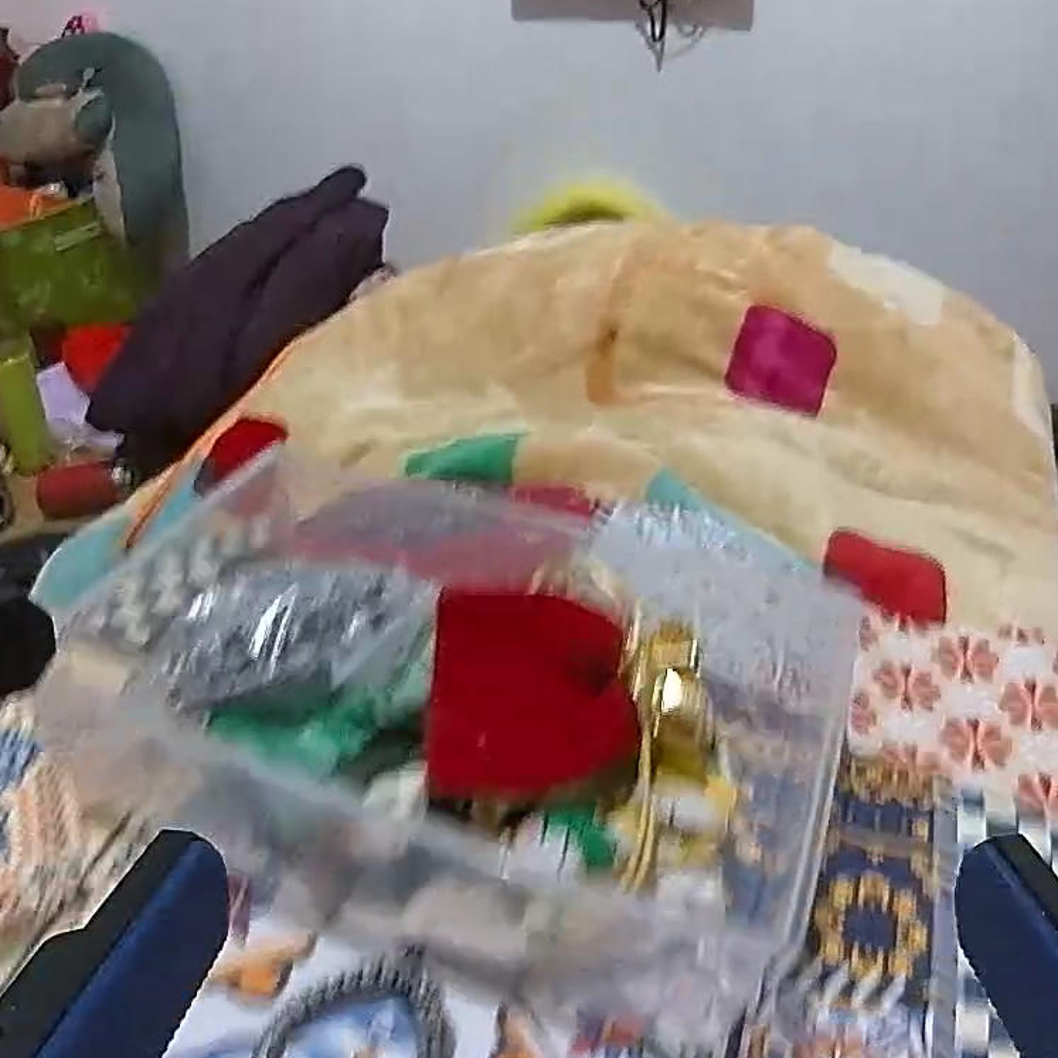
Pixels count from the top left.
Does the width of the red pouch exceed 0.15 m? Return a boolean.
Answer:
False
How far back from the lens is the red pouch, in m?
Answer:
0.268 m.
